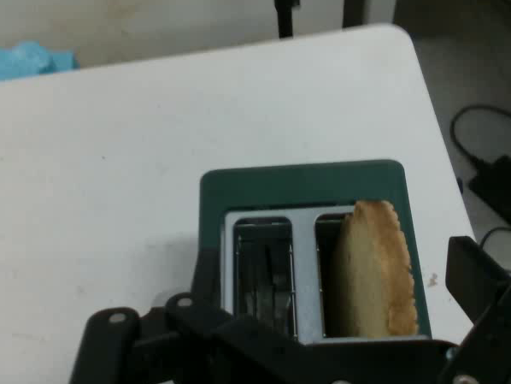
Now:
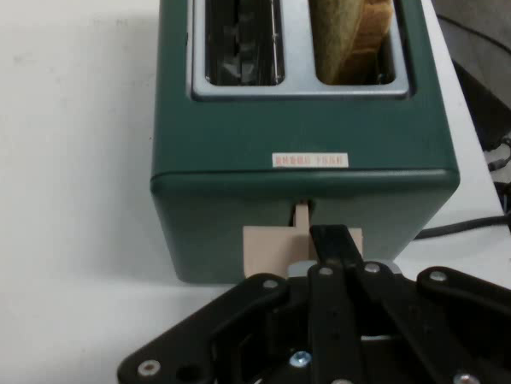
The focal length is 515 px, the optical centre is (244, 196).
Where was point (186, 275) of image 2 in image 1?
out of view
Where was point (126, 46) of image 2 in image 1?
[175, 273]
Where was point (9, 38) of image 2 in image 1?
[73, 267]
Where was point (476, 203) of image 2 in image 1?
out of view
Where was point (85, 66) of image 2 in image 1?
[138, 296]
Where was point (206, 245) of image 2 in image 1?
out of view
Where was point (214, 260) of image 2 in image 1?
out of view
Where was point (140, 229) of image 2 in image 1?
out of view
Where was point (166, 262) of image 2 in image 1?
out of view
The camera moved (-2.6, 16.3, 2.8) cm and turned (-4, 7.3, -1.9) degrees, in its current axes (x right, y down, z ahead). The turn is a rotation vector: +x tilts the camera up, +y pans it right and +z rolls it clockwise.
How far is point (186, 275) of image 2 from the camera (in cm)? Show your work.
Match in image 1: out of view, so can't triangulate
Depth ~ 31.8 cm
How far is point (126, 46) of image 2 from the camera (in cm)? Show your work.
Match in image 1: (175, 273)
Lens distortion: small
With the camera's turn undone = (175, 273) rotated by (4, -7.3, 1.9) degrees = (105, 235)
Disparity in y = 235 - 46 = 189 px
Pixels from centre = 235 - 196 = 39 px
Depth = (focal length * move down - pixels from centre * move ahead) / disparity = (515 * 16.3 - 39 * 2.8) / 189 = (8394.5 - 109.2) / 189 = 8285.3 / 189 = 43.8 cm
